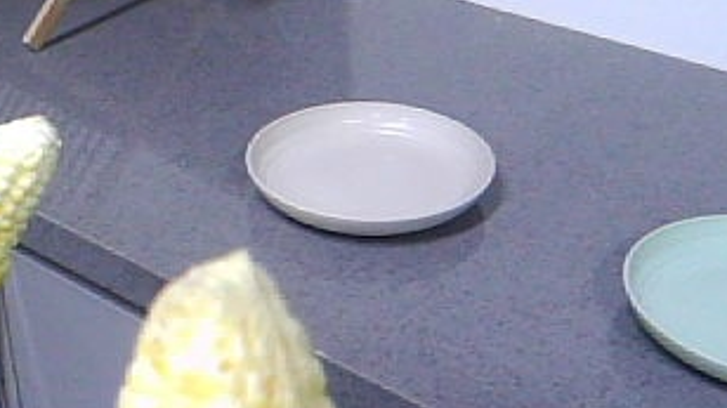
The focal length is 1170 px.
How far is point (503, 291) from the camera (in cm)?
86.4
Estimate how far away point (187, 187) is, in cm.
99.1
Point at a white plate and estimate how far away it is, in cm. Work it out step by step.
Pixel: (348, 166)
Edge pixels: (249, 168), (494, 168)
Size in pixels = 494 - 249 = 245 px
True size ~ 20.2 cm
Distance from the camera = focal length * true size / size in pixels = 1170 * 20.2 / 245 = 96.5 cm
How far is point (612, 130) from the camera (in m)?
1.055
